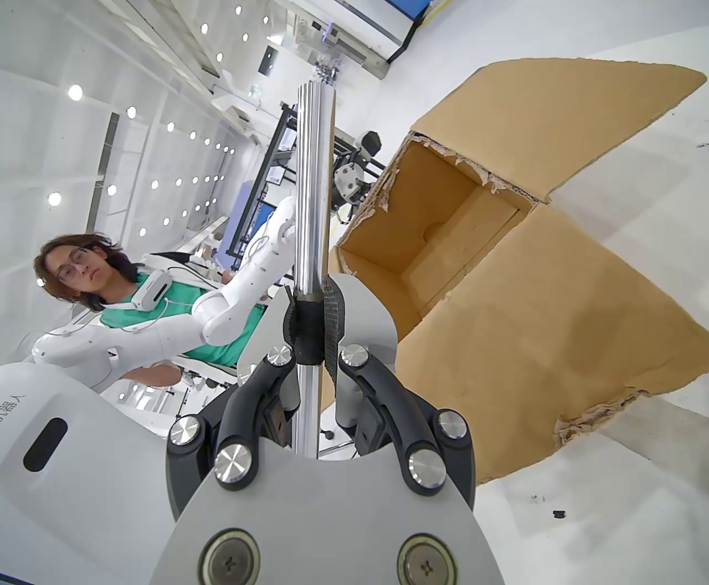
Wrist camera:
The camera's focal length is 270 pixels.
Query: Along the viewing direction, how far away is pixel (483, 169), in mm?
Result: It's 221 millimeters away.
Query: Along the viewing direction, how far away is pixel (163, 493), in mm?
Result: It's 344 millimeters away.
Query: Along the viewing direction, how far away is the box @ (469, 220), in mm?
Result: It's 445 millimeters away.
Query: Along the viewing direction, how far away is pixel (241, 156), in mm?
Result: It's 5644 millimeters away.
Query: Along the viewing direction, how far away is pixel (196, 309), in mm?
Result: It's 624 millimeters away.
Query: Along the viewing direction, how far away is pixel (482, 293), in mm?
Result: It's 185 millimeters away.
